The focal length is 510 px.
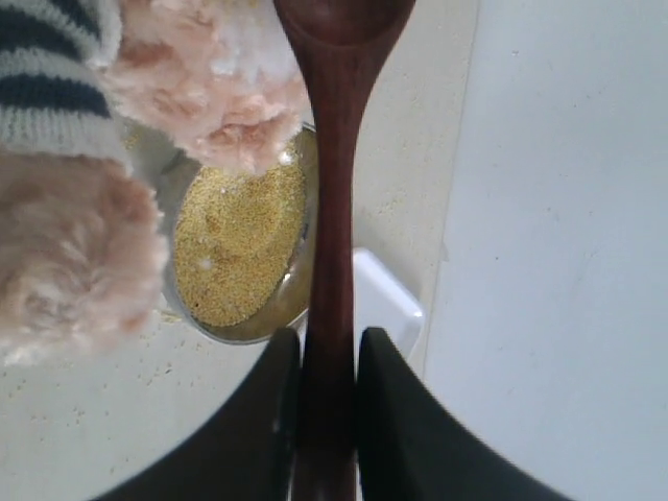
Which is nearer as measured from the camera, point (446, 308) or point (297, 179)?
point (297, 179)

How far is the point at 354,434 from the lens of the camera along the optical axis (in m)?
0.100

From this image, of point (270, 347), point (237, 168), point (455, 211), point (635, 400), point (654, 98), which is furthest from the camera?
point (455, 211)

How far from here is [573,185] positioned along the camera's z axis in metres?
0.488

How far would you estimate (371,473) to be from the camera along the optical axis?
0.298 feet

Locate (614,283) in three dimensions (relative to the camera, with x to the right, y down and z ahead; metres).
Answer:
(0.258, 0.050, 0.474)

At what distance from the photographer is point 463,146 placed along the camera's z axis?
1.850 ft

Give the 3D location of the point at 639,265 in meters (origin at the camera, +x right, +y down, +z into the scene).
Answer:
(0.271, 0.033, 0.457)

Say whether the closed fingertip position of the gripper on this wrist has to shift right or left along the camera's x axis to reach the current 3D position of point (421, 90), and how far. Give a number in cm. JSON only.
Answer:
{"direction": "right", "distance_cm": 8.6}

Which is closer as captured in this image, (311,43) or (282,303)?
(311,43)

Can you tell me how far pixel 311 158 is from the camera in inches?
13.03

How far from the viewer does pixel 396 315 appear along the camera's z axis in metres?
0.559

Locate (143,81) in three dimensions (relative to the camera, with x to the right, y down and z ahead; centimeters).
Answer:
(-5.7, -4.4, 15.6)

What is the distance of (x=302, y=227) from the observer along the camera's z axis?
14.08 inches

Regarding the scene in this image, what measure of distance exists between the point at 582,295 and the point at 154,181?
0.406 m

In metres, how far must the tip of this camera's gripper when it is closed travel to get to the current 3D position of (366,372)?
0.025

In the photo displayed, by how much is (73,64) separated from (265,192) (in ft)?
0.639

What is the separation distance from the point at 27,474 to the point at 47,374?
6.2 cm

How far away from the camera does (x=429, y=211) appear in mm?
559

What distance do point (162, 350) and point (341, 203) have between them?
0.274 meters

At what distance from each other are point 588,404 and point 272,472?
0.532 meters

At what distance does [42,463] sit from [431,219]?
0.412 meters

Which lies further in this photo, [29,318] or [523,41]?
[523,41]

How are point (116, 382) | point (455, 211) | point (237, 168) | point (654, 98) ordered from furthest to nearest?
point (455, 211)
point (654, 98)
point (116, 382)
point (237, 168)

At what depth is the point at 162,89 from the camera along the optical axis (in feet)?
0.526

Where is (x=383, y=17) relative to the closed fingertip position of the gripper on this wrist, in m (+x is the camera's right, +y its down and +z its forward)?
(0.013, -0.081, 0.000)

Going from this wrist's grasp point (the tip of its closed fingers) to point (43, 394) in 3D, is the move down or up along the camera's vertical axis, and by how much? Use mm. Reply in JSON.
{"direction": "down", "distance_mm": 62}
